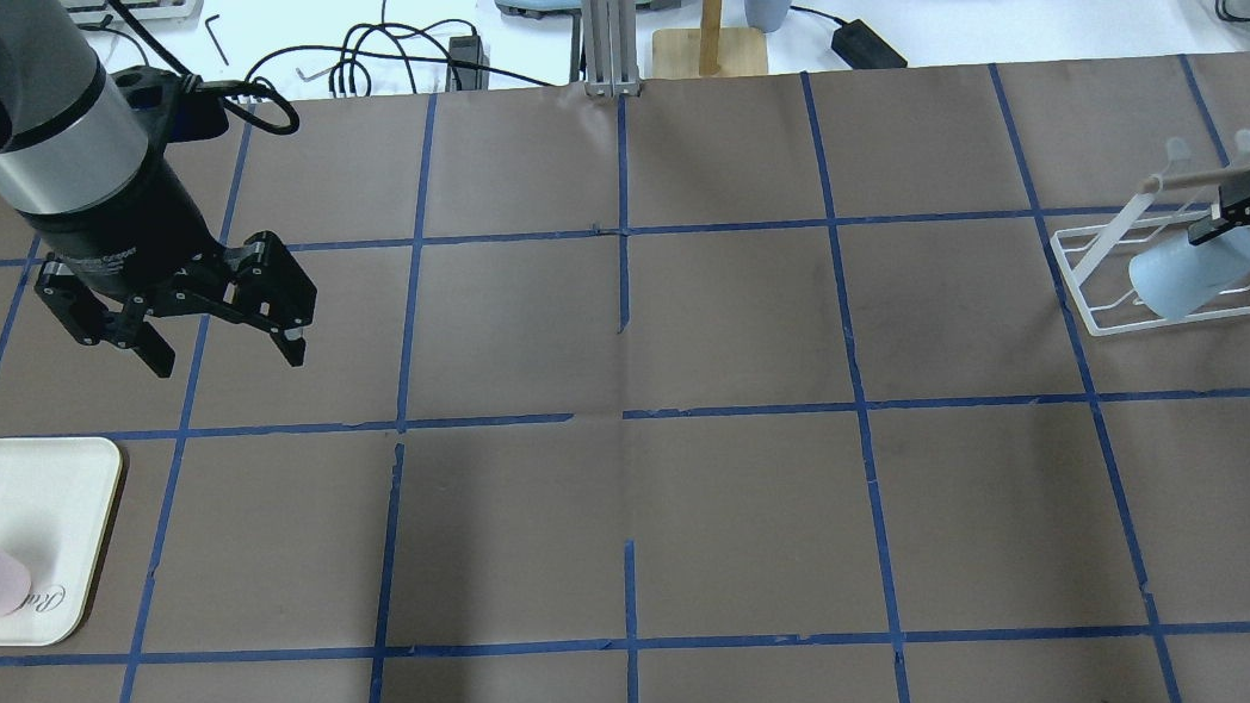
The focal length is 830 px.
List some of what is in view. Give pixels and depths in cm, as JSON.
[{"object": "aluminium frame post", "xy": [608, 28], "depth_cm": 97.2}, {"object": "cream serving tray", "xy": [53, 499], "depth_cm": 87.4}, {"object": "wooden mug tree stand", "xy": [711, 49], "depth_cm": 114.2}, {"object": "black power adapter", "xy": [861, 48], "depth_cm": 115.7}]
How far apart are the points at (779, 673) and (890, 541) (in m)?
0.171
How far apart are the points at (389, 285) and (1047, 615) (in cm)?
77.0
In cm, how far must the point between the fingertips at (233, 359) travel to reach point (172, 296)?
9.1
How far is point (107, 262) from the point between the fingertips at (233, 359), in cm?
14.1
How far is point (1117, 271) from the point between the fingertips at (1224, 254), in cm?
14.3
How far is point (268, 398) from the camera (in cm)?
91.3
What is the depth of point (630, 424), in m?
0.876
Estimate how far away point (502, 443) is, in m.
0.877
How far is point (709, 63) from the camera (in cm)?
114.8
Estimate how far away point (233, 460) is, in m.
0.886
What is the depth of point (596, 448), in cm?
87.0
